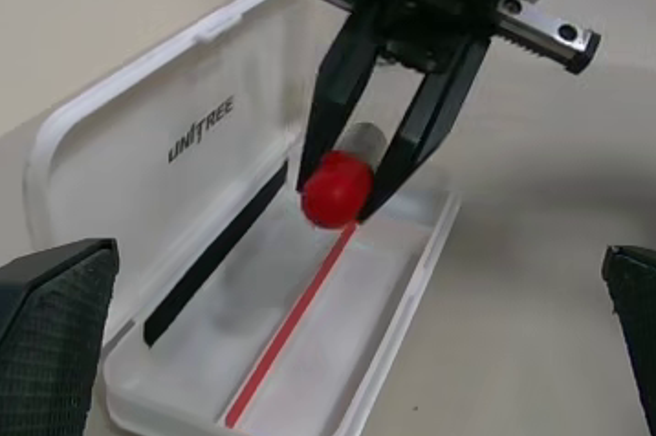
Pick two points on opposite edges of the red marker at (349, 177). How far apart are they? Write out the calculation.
True size ≈ 1.9 cm
Edge pixels: (321, 161), (370, 190)
Size in the image = √((370 − 321)² + (190 − 161)²) = 57 px
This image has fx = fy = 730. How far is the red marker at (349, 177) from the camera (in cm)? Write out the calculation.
Distance = focal length × true size ÷ size in the image = 730 × 1.9 ÷ 57 = 24.3 cm
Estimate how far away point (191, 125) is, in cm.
27.3
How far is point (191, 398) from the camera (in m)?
0.248
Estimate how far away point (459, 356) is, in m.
0.268
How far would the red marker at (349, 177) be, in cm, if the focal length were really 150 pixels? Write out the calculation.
Distance = focal length × true size ÷ size in the image = 150 × 1.9 ÷ 57 = 5.0 cm
